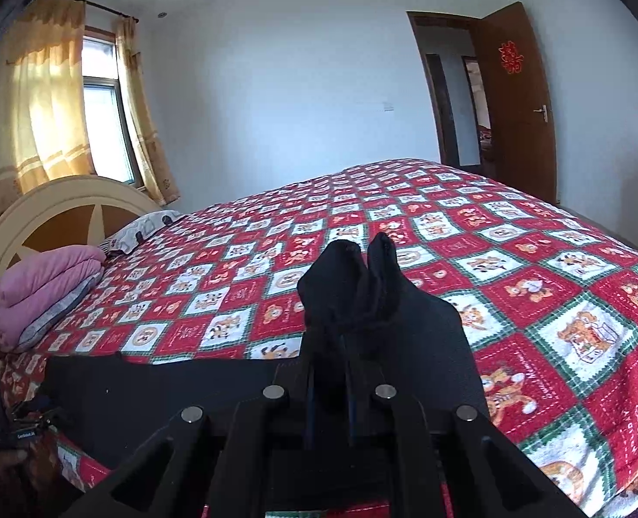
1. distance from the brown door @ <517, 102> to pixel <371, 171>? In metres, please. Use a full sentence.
In the real scene, the brown door @ <517, 102> and pixel <371, 171> are separated by 1.89 metres, point to point.
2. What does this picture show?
A bedroom with a large bed under a red patterned cover, dark cloth held up by a gripper in front, a curtained window on the left and an open door at the back.
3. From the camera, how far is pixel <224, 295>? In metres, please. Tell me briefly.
The photo places pixel <224, 295> at a depth of 0.46 metres.
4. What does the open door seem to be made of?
Brown wood
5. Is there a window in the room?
Yes, there is a window on the left side of the room.
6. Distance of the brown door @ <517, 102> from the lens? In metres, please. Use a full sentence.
In camera coordinates, the brown door @ <517, 102> has a depth of 1.62 metres.
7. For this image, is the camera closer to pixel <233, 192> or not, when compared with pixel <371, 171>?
No
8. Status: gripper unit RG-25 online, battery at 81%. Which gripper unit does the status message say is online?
The gripper unit that is online is RG-25.
